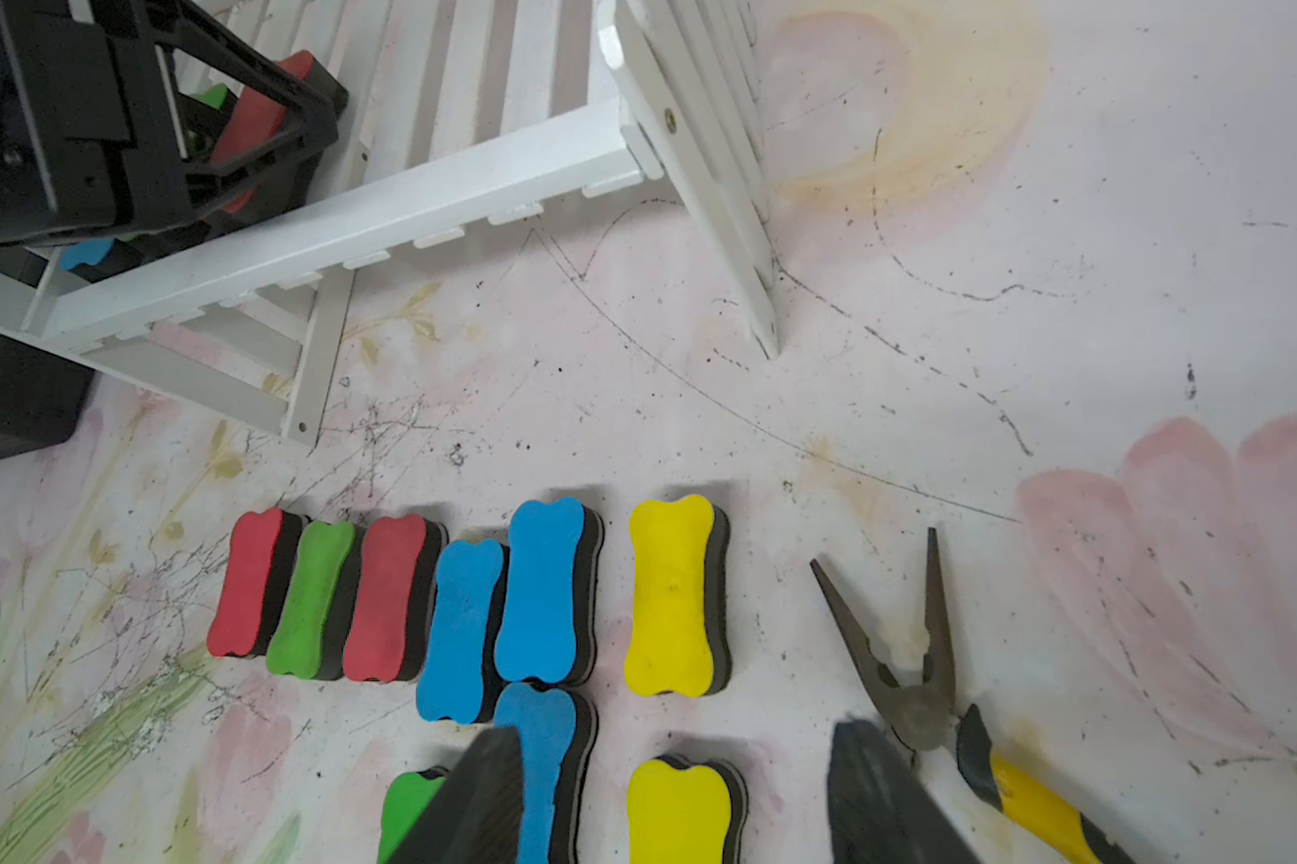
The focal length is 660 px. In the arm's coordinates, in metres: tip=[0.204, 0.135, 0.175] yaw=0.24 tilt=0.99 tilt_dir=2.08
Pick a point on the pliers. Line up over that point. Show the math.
Pliers: pixel (922, 716)
Where the gripper would land: (846, 753)
Offset right in the picture ≈ 0.027 m
Offset up in the picture ≈ 0.010 m
Picture right, in the arm's axes = (cos(yaw), sin(yaw)) = (cos(0.24), sin(0.24)) = (0.971, 0.238)
Picture up, in the arm's axes = (-sin(yaw), cos(yaw)) = (-0.238, 0.971)
Move = offset right × picture right + offset up × picture up = 0.027 × (0.971, 0.238) + 0.010 × (-0.238, 0.971) = (0.024, 0.016) m
New position = tip + move = (0.204, 0.135) + (0.024, 0.016) = (0.228, 0.151) m
Length of the move = √(0.024² + 0.016²) = 0.029 m
Lined up before the move (within 0.02 m)? 0.029 ≥ 0.02, so no
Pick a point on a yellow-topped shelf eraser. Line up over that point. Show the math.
Yellow-topped shelf eraser: pixel (680, 532)
Where the gripper would land: (846, 753)
Offset right in the picture ≈ -0.055 m
Offset up in the picture ≈ 0.073 m
Picture right, in the arm's axes = (cos(yaw), sin(yaw)) = (cos(0.24), sin(0.24)) = (0.971, 0.238)
Picture up, in the arm's axes = (-sin(yaw), cos(yaw)) = (-0.238, 0.971)
Move = offset right × picture right + offset up × picture up = -0.055 × (0.971, 0.238) + 0.073 × (-0.238, 0.971) = (-0.071, 0.058) m
New position = tip + move = (0.204, 0.135) + (-0.071, 0.058) = (0.133, 0.193) m
Length of the move = √((-0.071)² + 0.058²) = 0.092 m
Lined up before the move (within 0.02 m)? 0.092 ≥ 0.02, so no
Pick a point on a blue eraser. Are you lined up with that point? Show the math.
Blue eraser: pixel (457, 683)
Where the gripper would land: (846, 753)
Offset right in the picture ≈ -0.157 m
Offset up in the picture ≈ 0.022 m
Picture right, in the arm's axes = (cos(yaw), sin(yaw)) = (cos(0.24), sin(0.24)) = (0.971, 0.238)
Picture up, in the arm's axes = (-sin(yaw), cos(yaw)) = (-0.238, 0.971)
Move = offset right × picture right + offset up × picture up = -0.157 × (0.971, 0.238) + 0.022 × (-0.238, 0.971) = (-0.158, -0.016) m
New position = tip + move = (0.204, 0.135) + (-0.158, -0.016) = (0.046, 0.119) m
Length of the move = √((-0.158)² + (-0.016)²) = 0.159 m
Lined up (within 0.02 m)? 0.159 ≥ 0.02, so no
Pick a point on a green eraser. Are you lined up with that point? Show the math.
Green eraser: pixel (320, 598)
Where the gripper would land: (846, 753)
Offset right in the picture ≈ -0.246 m
Offset up in the picture ≈ 0.060 m
Picture right, in the arm's axes = (cos(yaw), sin(yaw)) = (cos(0.24), sin(0.24)) = (0.971, 0.238)
Picture up, in the arm's axes = (-sin(yaw), cos(yaw)) = (-0.238, 0.971)
Move = offset right × picture right + offset up × picture up = -0.246 × (0.971, 0.238) + 0.060 × (-0.238, 0.971) = (-0.253, 0.000) m
New position = tip + move = (0.204, 0.135) + (-0.253, 0.000) = (-0.049, 0.135) m
Length of the move = √((-0.253)² + 0.000²) = 0.253 m
Lined up (within 0.02 m)? 0.253 ≥ 0.02, so no
